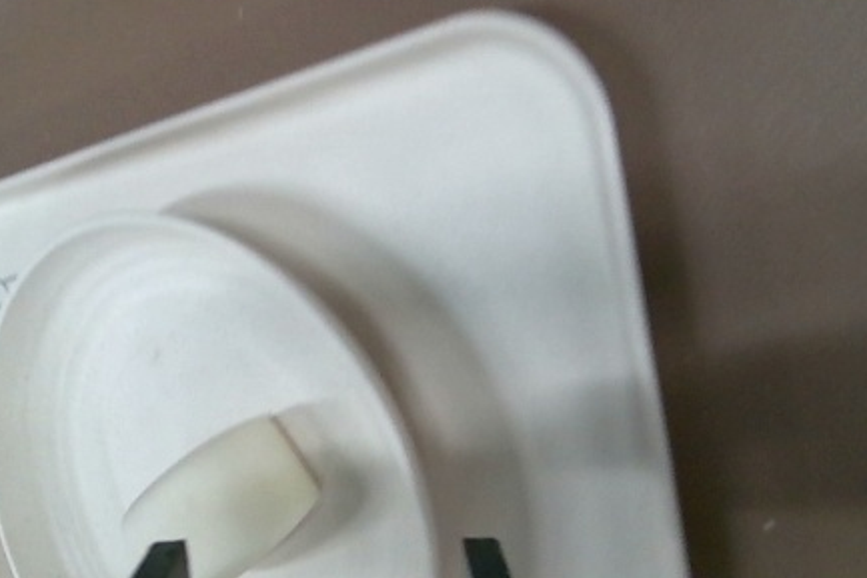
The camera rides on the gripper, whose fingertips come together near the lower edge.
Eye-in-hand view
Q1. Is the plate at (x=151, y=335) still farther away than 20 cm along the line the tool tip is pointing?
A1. No.

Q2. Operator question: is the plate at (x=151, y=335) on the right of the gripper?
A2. No.

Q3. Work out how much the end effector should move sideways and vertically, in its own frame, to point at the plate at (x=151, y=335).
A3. Left by 6.9 cm, up by 3.1 cm.

